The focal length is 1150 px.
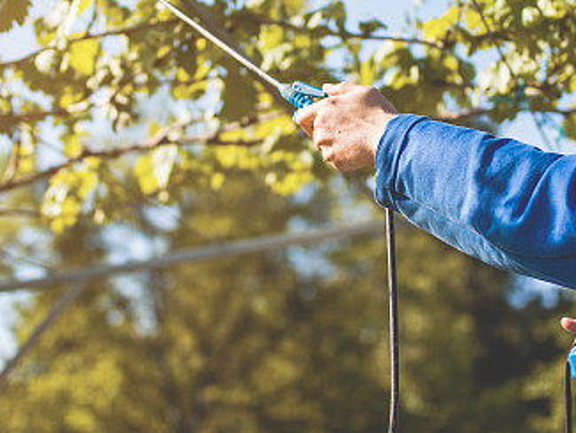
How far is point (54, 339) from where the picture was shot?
23.9 meters

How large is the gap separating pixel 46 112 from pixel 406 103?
1.27 metres

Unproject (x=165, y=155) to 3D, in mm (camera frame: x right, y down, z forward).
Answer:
(-476, -239, 4516)

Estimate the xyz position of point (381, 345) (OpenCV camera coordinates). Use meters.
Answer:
(2.00, 2.73, 24.59)

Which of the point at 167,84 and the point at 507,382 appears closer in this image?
the point at 167,84

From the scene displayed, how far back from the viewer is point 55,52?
3856 millimetres

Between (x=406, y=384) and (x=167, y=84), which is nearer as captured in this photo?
(x=167, y=84)

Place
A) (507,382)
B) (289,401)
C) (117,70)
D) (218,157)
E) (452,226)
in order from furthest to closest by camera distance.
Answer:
1. (507,382)
2. (289,401)
3. (218,157)
4. (117,70)
5. (452,226)

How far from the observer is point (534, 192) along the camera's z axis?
4.54ft

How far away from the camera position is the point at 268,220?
23.1m

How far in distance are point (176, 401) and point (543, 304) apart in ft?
39.9

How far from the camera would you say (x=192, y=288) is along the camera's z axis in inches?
899

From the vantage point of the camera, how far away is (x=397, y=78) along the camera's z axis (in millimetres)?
3948

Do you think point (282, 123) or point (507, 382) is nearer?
point (282, 123)

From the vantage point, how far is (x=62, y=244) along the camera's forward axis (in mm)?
23259

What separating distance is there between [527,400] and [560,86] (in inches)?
942

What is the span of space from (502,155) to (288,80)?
241 centimetres

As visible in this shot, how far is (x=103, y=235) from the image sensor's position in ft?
78.4

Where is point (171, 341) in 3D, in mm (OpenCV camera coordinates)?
(-2317, 2476, 23132)

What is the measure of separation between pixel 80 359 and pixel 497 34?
2056cm

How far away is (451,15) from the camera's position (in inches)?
151

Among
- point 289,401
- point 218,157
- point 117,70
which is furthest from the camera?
point 289,401

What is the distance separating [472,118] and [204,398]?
19.1 meters
